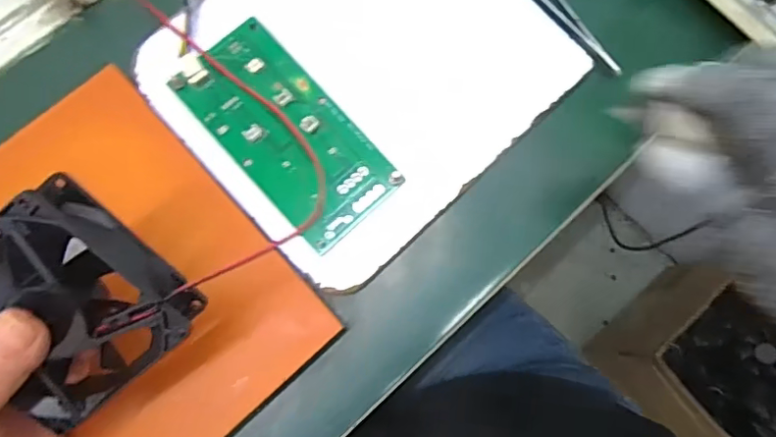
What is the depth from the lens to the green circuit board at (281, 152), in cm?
31.1
